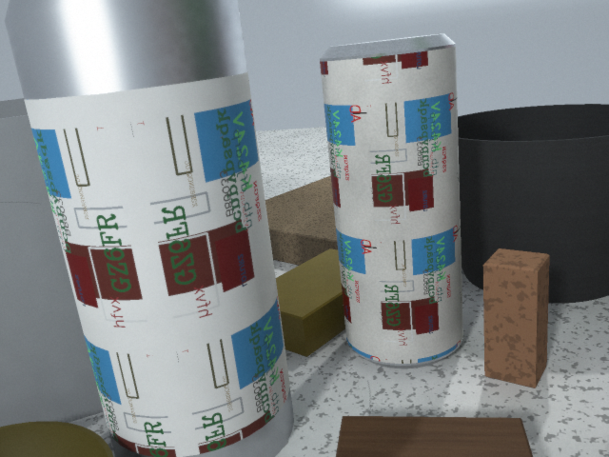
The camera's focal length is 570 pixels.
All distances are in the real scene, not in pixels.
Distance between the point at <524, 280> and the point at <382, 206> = 6 cm
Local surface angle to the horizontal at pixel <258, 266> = 90 deg
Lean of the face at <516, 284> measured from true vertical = 0 deg
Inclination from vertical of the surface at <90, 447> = 16 deg
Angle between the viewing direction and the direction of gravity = 72 deg
